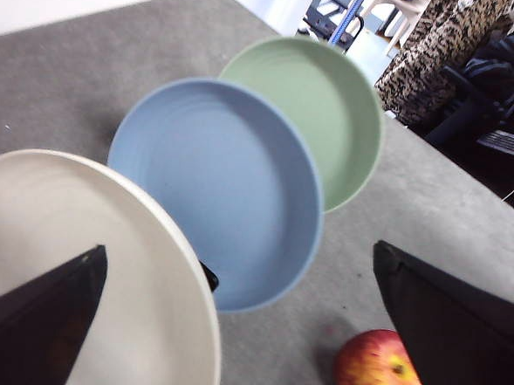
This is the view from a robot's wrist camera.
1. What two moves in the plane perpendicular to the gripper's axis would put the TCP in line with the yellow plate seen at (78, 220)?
left 0.104m, down 0.043m
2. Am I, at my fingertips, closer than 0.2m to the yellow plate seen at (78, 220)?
yes
